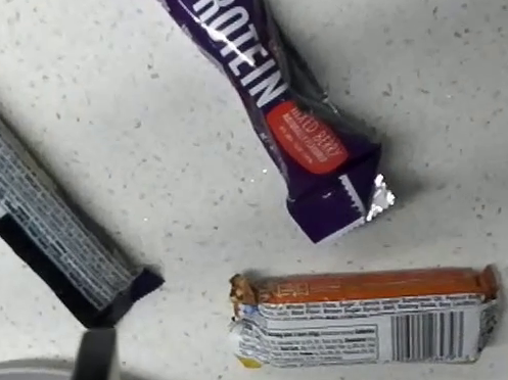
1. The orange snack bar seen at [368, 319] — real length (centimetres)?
It's 12.2 centimetres long.
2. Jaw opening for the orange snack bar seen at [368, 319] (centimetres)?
4.2 centimetres
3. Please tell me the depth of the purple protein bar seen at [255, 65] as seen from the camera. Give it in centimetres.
It's 28.7 centimetres away.
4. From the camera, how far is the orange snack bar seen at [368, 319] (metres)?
Roughly 0.339 metres from the viewpoint.
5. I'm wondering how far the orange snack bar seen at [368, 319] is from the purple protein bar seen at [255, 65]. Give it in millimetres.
It comes to 127 millimetres.
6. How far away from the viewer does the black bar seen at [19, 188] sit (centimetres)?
The camera is 33.6 centimetres from the black bar seen at [19, 188].
